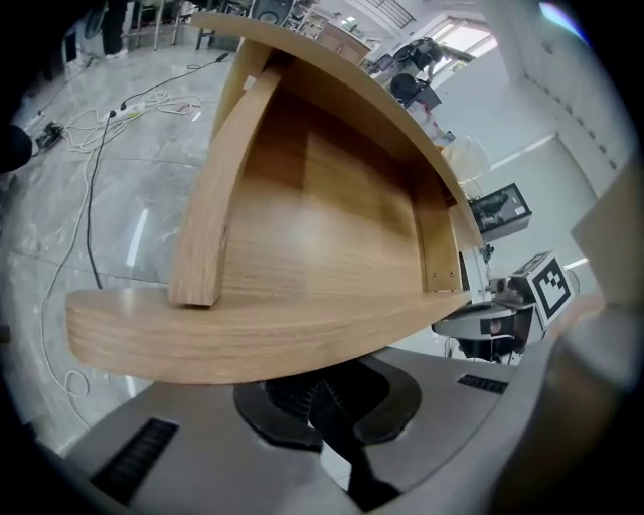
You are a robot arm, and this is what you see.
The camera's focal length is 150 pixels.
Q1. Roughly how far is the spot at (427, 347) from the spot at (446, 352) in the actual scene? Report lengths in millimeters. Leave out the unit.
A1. 454

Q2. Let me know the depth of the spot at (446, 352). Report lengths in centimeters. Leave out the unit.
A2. 103.1

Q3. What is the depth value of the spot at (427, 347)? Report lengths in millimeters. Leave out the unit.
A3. 888

